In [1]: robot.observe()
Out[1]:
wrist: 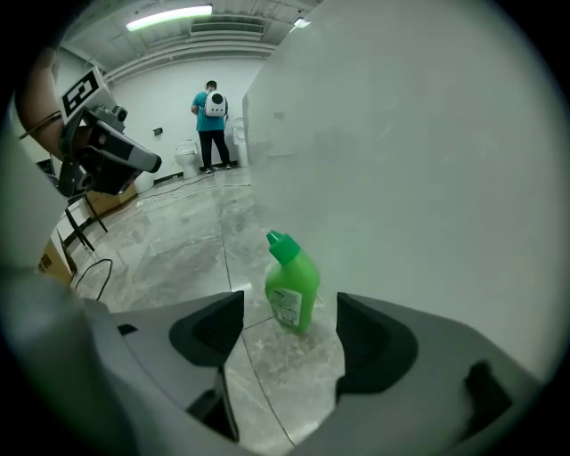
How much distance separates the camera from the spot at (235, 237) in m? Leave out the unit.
0.554
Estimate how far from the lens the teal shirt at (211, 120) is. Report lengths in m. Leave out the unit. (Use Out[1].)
1.734
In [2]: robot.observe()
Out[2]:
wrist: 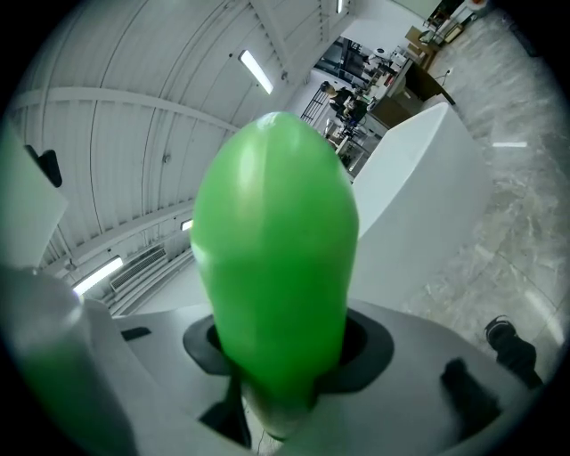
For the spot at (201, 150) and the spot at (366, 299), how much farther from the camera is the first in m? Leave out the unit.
1.407
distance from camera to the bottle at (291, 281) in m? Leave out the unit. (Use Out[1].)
0.159
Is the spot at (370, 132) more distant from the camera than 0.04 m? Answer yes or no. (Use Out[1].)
yes
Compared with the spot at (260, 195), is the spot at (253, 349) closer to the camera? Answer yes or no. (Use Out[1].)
yes
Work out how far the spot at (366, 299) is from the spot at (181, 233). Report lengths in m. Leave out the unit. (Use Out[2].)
3.768
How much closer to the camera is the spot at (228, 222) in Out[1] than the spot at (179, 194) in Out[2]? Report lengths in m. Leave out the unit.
1.537
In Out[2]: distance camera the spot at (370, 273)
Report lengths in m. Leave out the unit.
0.598
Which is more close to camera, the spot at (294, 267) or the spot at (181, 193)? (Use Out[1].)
spot at (294, 267)
